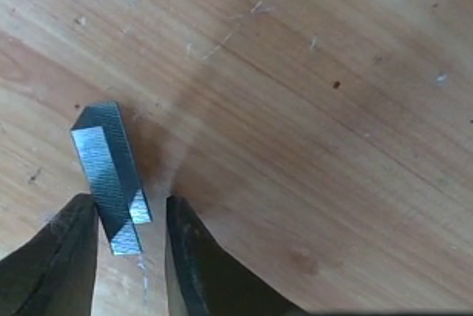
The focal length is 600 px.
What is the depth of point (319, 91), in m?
0.13
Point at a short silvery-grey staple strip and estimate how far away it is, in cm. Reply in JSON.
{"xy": [100, 139], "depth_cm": 13.4}
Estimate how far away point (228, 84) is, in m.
0.13
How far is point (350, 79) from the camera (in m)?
0.13
